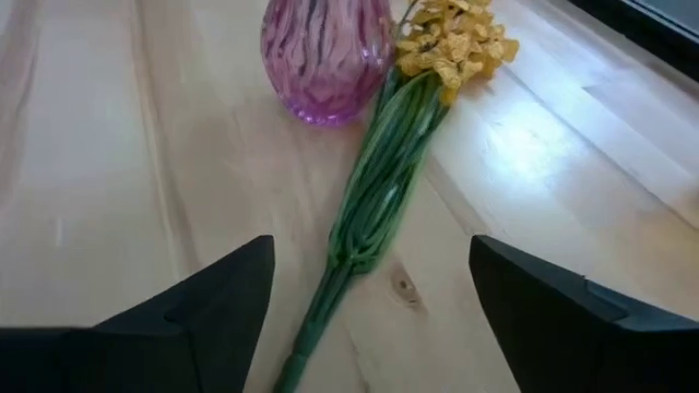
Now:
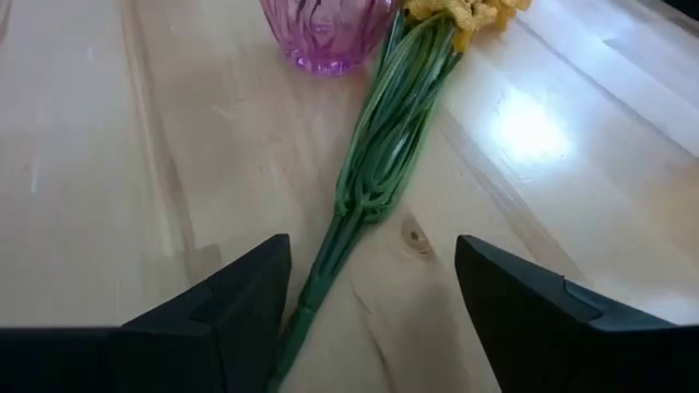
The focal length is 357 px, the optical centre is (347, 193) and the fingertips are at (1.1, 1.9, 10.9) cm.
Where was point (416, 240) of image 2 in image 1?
[405, 289]
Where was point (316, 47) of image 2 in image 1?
[315, 103]
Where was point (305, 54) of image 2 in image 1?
[305, 108]
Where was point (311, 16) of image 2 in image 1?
[312, 78]
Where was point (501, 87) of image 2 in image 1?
[487, 136]
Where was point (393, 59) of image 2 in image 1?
[386, 113]
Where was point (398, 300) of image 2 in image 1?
[387, 346]
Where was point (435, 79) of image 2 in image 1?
[423, 133]
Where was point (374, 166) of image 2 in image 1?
[363, 220]
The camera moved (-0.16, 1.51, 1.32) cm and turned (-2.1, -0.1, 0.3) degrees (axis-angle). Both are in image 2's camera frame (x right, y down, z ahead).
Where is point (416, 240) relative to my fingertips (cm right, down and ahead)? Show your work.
In image 1: (405, 289)
Lens distortion: small
Corrected for the turn = (405, 289) rotated by (2.1, 0.1, -0.3) degrees = (406, 275)
Disparity in y = 275 − 240 = 35 px
Pixels from centre = 275 − 193 = 82 px
Depth = (focal length × move down − pixels from centre × move ahead) / disparity = (357 × 1.51 − 82 × 1.32) / 35 = (539.07 − 108.24) / 35 = 430.83 / 35 = 12.3 cm
Right of the camera = (x − centre x) × depth / focal length = (416 − 347) × 12.3 / 357 = 2.4 cm
Down from the camera = (y − centre y) × depth / focal length = (240 − 193) × 12.3 / 357 = 1.6 cm
From the fingertips = (right, down, depth) − fingertips = (2.4, 1.6, 12.3) − (1.1, 1.9, 10.9) = (1.3, -0.3, 1.4) cm
Between the fingers? maybe
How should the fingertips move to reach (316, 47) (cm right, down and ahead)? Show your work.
In image 1: (315, 103)
Lens distortion: small
Corrected for the turn = (315, 103) rotated by (2.1, 0.1, -0.3) degrees = (315, 89)
Disparity in y = 89 − 47 = 42 px
Pixels from centre = 89 − 193 = -104 px
Depth = (focal length × move down − pixels from centre × move ahead) / disparity = (357 × 1.51 − (-104) × 1.32) / 42 = (539.07 − (-137.28)) / 42 = 676.35 / 42 = 16.1 cm
Right of the camera = (x − centre x) × depth / focal length = (316 − 347) × 16.1 / 357 = -1.4 cm
Down from the camera = (y − centre y) × depth / focal length = (47 − 193) × 16.1 / 357 = -6.6 cm
From the fingertips = (right, down, depth) − fingertips = (-1.4, -6.6, 16.1) − (1.1, 1.9, 10.9) = (-2.5, -8.5, 5.2) cm
Between the fingers? no
